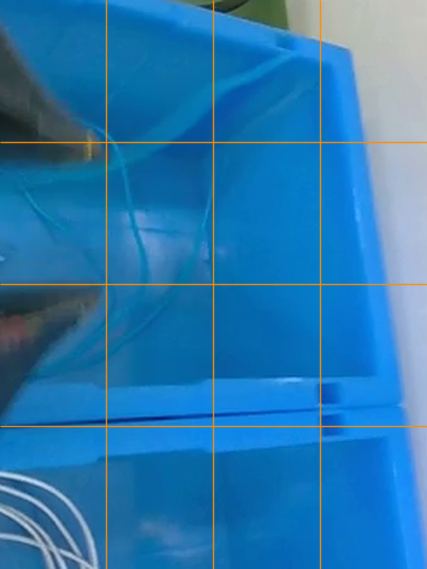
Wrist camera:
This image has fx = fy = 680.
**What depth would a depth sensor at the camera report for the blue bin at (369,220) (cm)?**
27.4 centimeters

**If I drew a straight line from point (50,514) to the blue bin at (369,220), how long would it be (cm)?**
17.8 centimeters

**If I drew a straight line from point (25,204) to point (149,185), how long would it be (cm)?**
6.7 centimeters

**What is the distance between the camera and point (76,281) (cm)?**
31.7 centimeters

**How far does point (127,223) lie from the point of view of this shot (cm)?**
33.7 centimeters

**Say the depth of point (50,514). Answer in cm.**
28.4 centimeters

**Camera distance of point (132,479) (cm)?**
30.9 centimeters

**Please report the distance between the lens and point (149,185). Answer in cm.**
34.7 centimeters

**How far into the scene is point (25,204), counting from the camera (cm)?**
31.0 centimeters

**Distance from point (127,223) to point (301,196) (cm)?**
9.2 centimeters

